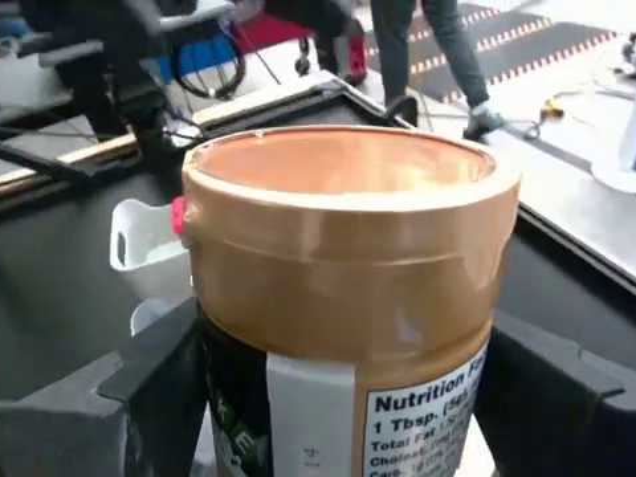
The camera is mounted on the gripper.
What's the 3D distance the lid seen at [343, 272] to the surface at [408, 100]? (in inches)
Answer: 29.0
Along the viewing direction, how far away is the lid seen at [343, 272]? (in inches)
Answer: 2.3
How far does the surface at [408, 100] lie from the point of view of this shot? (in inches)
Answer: 29.1
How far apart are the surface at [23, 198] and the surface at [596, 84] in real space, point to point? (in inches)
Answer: 117.1
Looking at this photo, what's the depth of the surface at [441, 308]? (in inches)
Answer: 2.5
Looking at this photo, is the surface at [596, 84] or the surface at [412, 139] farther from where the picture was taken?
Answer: surface at [596, 84]
